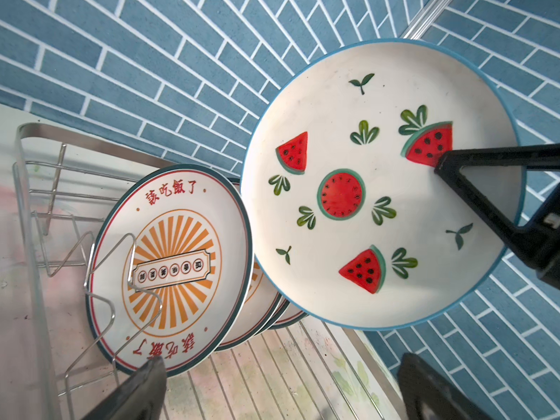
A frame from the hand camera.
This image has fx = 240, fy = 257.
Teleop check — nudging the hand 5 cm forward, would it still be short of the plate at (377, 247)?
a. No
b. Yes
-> b
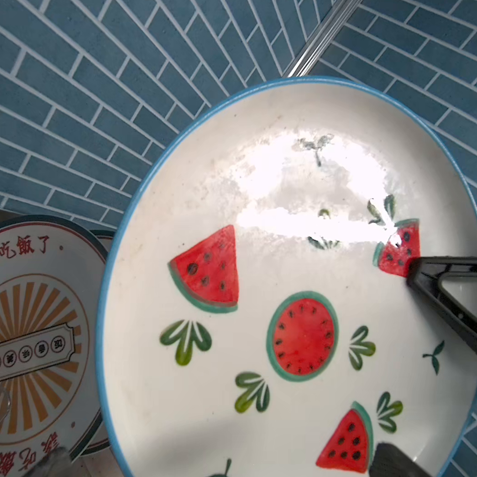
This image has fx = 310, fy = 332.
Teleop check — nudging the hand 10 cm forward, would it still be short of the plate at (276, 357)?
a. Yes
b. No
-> b
